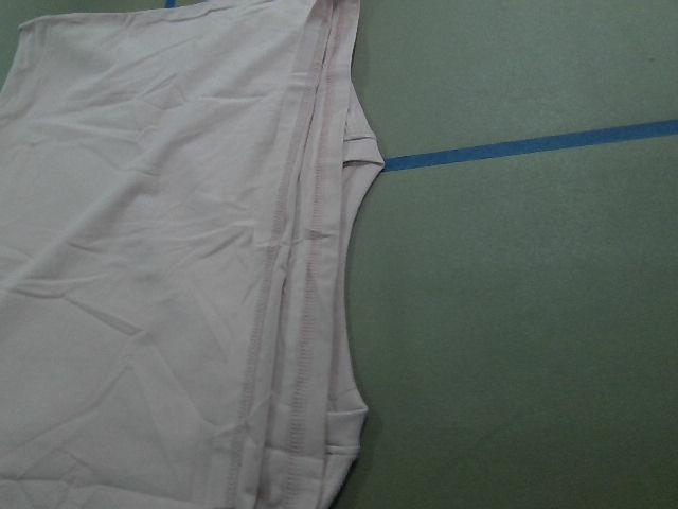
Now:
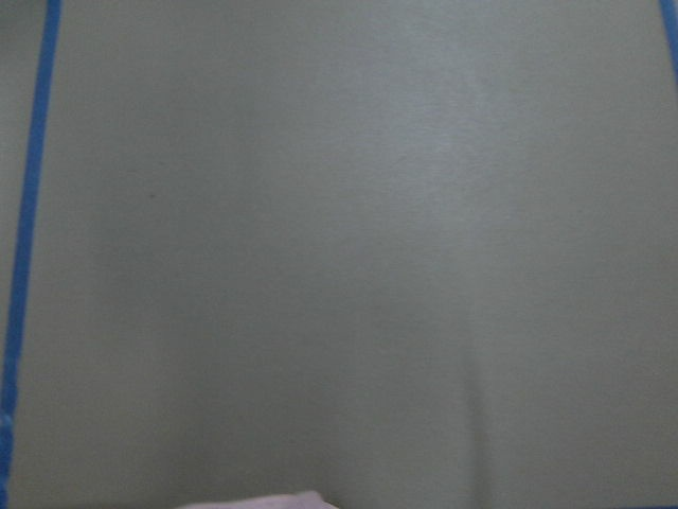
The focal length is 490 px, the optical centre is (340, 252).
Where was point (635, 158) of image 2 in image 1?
out of view
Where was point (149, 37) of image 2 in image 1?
out of view
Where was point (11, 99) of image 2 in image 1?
out of view
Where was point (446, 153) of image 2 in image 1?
out of view
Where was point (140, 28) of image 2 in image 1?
out of view
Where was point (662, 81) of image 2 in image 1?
out of view
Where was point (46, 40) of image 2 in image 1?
out of view
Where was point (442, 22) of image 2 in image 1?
out of view
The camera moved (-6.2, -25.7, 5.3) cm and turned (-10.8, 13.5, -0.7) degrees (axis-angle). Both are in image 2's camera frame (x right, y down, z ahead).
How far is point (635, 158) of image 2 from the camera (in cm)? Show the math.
Same point in image 1: out of view, so can't triangulate
Depth by eye ≈ 29.3 cm
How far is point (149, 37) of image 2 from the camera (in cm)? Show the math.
Same point in image 1: out of view, so can't triangulate
Depth by eye ≈ 31.7 cm
